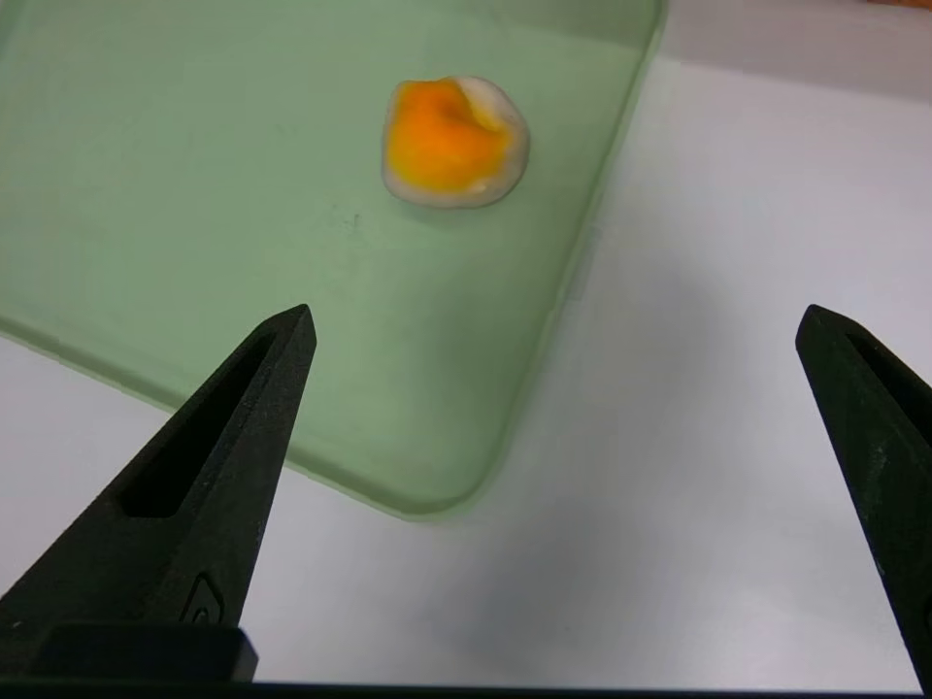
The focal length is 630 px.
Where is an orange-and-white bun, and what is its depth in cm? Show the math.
Location: (457, 132)
Endpoints: (383, 142), (528, 142)
Apparent size = 528 - 383 = 145 px
Physical size ~ 6.0 cm
Distance = focal length * physical size / apparent size = 630 * 6.0 / 145 = 26.1 cm
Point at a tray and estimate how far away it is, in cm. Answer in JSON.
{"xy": [147, 202], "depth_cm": 32.8}
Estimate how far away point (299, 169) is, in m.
0.31
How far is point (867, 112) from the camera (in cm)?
25.3
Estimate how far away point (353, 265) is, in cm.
29.2
